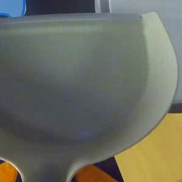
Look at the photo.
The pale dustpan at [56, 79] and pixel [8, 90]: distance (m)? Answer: ~0.044 m.
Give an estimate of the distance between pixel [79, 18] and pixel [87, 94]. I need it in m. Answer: ~0.081 m.
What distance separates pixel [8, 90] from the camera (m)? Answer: ~0.158 m.
